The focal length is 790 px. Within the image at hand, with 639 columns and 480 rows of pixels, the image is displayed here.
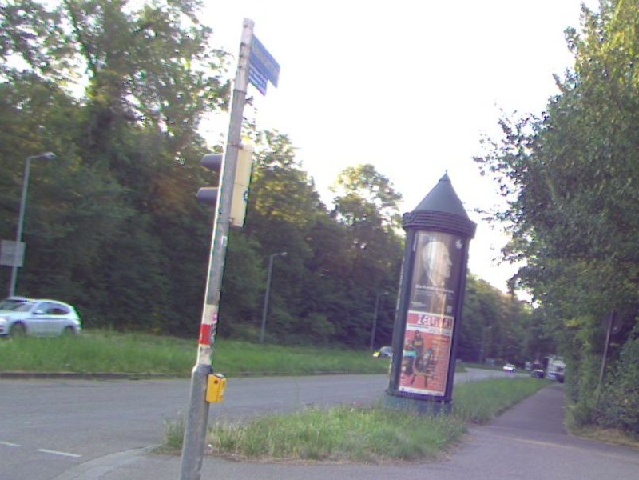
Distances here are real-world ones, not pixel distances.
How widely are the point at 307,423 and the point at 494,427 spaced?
6.77m

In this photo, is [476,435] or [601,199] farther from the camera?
[601,199]

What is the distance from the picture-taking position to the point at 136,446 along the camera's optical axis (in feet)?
32.5

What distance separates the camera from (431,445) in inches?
451

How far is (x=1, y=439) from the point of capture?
9299 millimetres

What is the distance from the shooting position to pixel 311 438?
33.6 feet

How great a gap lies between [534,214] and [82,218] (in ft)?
90.7

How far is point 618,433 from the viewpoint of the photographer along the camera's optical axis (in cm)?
1686

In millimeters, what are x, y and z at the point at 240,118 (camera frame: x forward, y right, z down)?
(6422, -574, -878)

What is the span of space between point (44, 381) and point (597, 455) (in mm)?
11531

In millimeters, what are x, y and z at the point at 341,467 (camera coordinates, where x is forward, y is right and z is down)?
(9281, 255, 2604)

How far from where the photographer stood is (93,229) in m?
42.8

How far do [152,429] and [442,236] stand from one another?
313 inches

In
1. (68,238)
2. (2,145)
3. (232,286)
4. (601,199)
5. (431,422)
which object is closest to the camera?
(431,422)

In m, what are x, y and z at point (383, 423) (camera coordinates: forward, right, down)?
(13.29, 1.08, 3.01)

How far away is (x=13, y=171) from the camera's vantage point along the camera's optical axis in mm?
42694

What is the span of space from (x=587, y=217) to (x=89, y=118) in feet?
112

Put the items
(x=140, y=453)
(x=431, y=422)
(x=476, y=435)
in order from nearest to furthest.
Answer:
(x=140, y=453) → (x=431, y=422) → (x=476, y=435)

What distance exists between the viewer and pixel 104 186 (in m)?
42.5

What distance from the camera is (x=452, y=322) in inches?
668

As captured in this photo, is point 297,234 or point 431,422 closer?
point 431,422

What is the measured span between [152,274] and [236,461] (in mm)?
43633

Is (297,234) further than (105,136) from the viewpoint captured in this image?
Yes
